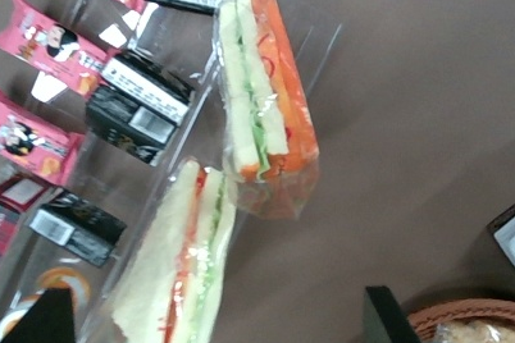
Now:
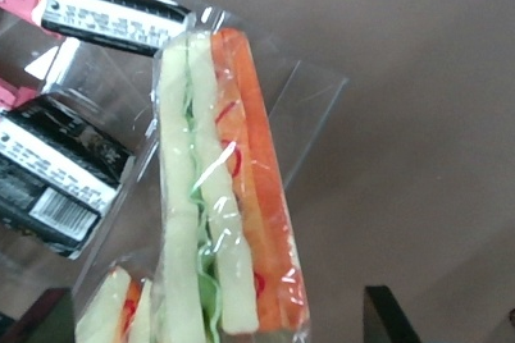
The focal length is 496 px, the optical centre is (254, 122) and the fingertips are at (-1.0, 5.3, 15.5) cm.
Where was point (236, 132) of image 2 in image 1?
[270, 50]
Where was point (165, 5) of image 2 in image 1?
out of view
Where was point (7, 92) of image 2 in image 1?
[100, 51]
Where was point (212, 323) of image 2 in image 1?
[261, 149]
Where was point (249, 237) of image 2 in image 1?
[281, 108]
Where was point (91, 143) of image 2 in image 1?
[168, 77]
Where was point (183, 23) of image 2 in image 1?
out of view
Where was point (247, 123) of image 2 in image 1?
[277, 44]
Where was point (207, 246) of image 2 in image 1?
[256, 111]
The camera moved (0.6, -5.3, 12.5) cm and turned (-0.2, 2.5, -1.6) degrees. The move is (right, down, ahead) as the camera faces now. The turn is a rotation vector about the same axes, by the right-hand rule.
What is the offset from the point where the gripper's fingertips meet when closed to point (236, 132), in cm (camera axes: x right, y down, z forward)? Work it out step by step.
Match in image 1: (270, 50)
Lens distortion: small
Corrected for the turn = (270, 50) rotated by (0.2, -2.5, 1.6) degrees = (250, 48)
Shift in y = 48 - 132 = -84 px
Pixels from centre = 48 - 122 = -74 px
Depth = (focal length * move down - pixels from centre * move ahead) / shift = (496 * (-5.3) - (-74) * 12.5) / (-84) = (-2628.8 - (-925)) / (-84) = -1703.8 / (-84) = 20.3 cm
Right of the camera = (x - centre x) * depth / focal length = (236 - 254) * 20.3 / 496 = -0.7 cm
Down from the camera = (y - centre y) * depth / focal length = (132 - 122) * 20.3 / 496 = 0.4 cm
Offset = (right, down, depth) - fingertips = (-0.7, 0.4, 20.3) - (-1.0, 5.3, 15.5) = (0.3, -4.9, 4.8) cm
Is that point where the fingertips would close? no
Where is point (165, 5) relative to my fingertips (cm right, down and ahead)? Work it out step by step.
Match in image 1: out of view, so can't triangulate
Depth ≈ 26.0 cm
Right of the camera = (x - centre x) * depth / focal length = (165 - 254) * 26.0 / 496 = -4.7 cm
Down from the camera = (y - centre y) * depth / focal length = (5 - 122) * 26.0 / 496 = -6.1 cm
Offset = (right, down, depth) - fingertips = (-4.7, -6.1, 26.0) - (-1.0, 5.3, 15.5) = (-3.7, -11.4, 10.5) cm
Is that point where the fingertips would close? no
